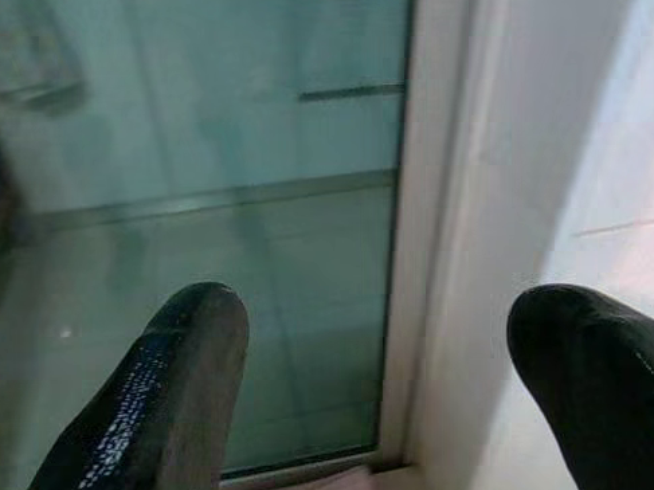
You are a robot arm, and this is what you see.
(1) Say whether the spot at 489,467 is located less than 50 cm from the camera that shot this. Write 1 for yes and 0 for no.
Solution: 0
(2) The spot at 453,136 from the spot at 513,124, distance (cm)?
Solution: about 8.0 cm
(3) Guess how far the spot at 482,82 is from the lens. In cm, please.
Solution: about 44.5 cm
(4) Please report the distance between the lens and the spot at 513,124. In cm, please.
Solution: about 41.4 cm
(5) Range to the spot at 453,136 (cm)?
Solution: about 48.8 cm
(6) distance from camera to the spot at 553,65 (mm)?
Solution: about 358 mm
